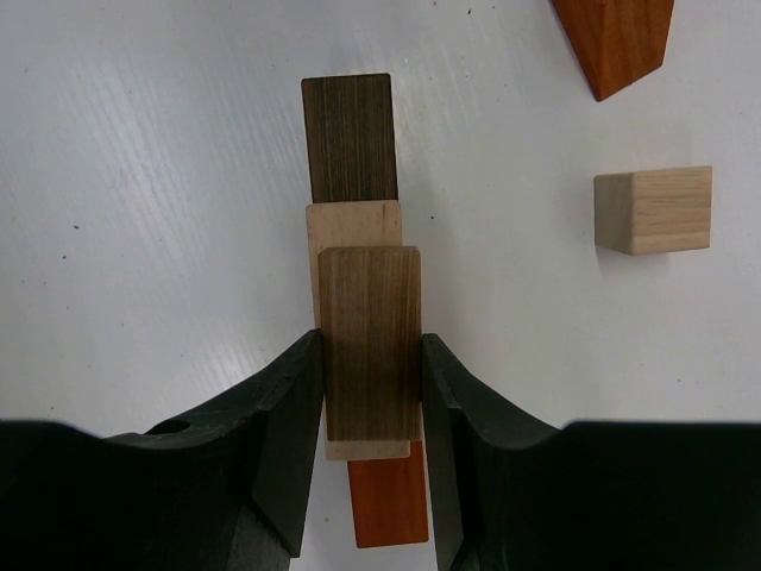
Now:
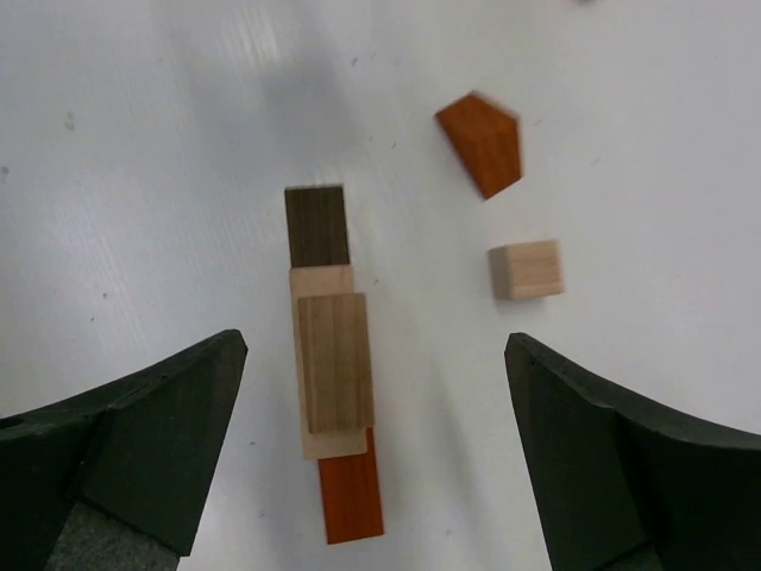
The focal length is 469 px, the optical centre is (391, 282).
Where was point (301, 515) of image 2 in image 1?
[328, 498]
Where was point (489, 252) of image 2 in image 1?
[597, 180]
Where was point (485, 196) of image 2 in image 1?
[602, 94]
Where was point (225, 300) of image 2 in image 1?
[229, 236]
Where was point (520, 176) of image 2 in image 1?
[660, 63]
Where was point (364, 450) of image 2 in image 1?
[407, 454]
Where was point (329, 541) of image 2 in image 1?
[360, 545]
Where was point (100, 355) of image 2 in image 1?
[78, 301]
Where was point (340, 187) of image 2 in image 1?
[386, 75]
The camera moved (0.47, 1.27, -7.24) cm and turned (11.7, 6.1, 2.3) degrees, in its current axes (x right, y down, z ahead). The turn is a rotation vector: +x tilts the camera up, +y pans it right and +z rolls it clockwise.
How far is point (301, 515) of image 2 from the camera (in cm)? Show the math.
In image 1: (328, 498)
Lens distortion: small
Corrected for the turn = (328, 498) rotated by (-11.7, -6.1, -2.3) degrees = (277, 639)
Parallax in y = 639 - 515 = 124 px
Pixels from centre = 639 - 282 = 357 px
Depth = (focal length · move down - pixels from centre · move ahead) / parallax = (469 · 1.27 - 357 · (-7.24)) / 124 = (595.63 - (-2584.68)) / 124 = 3180.31 / 124 = 25.6 cm
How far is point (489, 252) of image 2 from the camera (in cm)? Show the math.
In image 1: (597, 180)
Lens distortion: small
Corrected for the turn = (597, 180) rotated by (-11.7, -6.1, -2.3) degrees = (534, 273)
Parallax in x = 534 - 489 = 45 px
Pixels from centre = 534 - 391 = 143 px
Depth = (focal length · move right - pixels from centre · move ahead) / parallax = (469 · 0.47 - 143 · (-7.24)) / 45 = (220.43 - (-1035.32)) / 45 = 1255.75 / 45 = 27.9 cm
